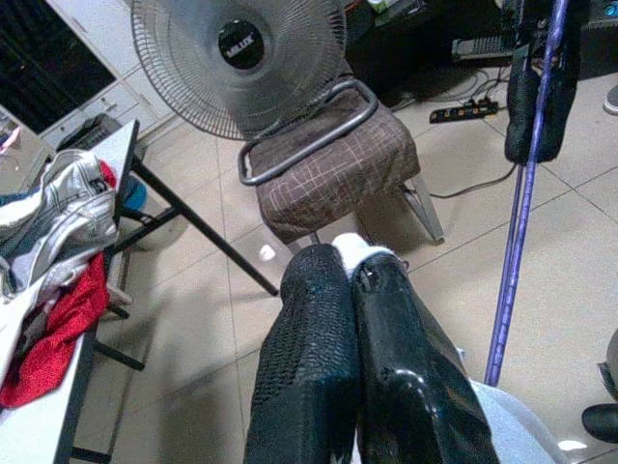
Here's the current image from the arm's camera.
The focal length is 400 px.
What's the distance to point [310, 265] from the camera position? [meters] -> It's about 0.081m away.
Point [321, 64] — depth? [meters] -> About 0.985m from the camera.
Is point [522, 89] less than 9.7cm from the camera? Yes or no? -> no
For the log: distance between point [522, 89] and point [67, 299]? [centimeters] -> Looks like 54.0cm.
